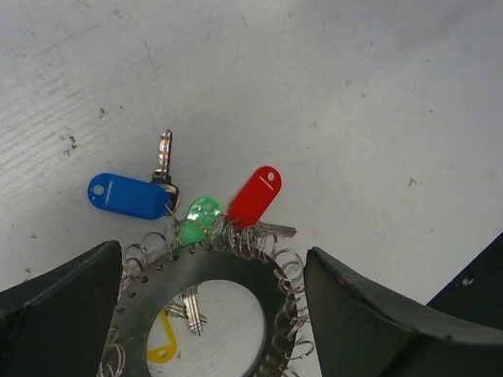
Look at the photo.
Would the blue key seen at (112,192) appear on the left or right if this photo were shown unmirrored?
left
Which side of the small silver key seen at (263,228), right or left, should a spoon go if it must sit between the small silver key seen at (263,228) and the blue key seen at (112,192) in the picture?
left
